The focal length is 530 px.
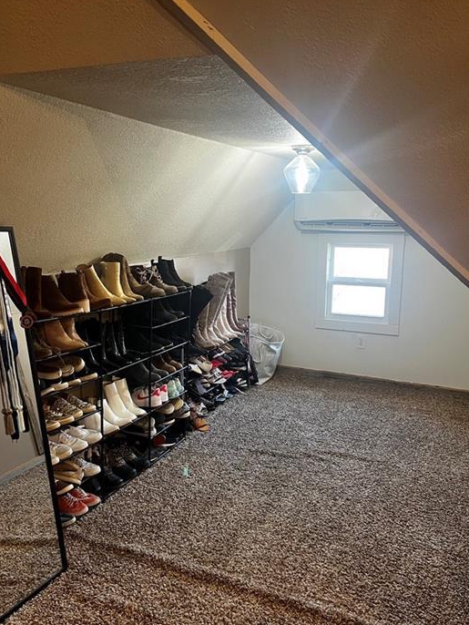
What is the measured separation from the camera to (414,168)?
1.14 m

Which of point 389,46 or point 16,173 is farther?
point 16,173

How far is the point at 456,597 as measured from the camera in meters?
2.04

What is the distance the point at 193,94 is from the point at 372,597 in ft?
6.46

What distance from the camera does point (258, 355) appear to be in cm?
474

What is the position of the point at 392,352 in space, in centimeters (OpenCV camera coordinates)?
(138, 35, 461)

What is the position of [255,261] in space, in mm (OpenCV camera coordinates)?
(199, -478, 5017)

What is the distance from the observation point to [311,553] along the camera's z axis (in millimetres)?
2312

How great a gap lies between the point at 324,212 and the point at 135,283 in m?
2.14

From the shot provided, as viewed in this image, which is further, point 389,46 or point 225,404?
point 225,404

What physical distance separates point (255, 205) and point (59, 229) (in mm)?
1973

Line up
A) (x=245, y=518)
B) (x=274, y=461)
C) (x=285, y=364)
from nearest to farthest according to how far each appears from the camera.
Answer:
(x=245, y=518) → (x=274, y=461) → (x=285, y=364)

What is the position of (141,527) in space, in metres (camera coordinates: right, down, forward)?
(-0.44, 1.02, 2.49)

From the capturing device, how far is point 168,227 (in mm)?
3357

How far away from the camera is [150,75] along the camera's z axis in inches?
58.4

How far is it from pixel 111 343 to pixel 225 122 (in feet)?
4.65

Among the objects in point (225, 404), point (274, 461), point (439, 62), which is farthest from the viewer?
point (225, 404)

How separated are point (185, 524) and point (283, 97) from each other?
81.7 inches

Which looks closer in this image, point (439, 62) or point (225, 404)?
point (439, 62)

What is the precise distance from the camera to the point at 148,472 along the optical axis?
3.05 metres

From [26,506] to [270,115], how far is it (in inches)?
75.5

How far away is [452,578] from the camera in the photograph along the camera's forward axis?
84.3 inches

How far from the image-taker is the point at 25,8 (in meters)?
1.39
